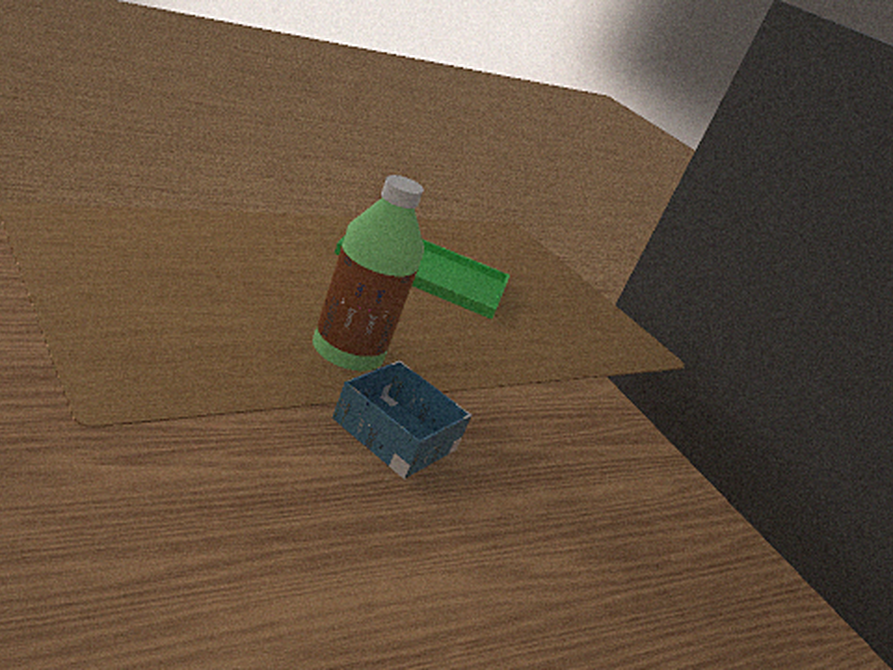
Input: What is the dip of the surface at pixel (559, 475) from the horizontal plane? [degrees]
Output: 0
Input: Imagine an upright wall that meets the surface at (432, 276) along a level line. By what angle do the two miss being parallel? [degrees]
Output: 83
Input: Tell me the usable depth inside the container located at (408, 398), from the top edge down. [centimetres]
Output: 3.3
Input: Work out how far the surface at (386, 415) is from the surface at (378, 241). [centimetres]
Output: 13.7
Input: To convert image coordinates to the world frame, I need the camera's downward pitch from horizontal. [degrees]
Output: 28
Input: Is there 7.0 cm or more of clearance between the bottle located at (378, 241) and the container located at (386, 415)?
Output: no
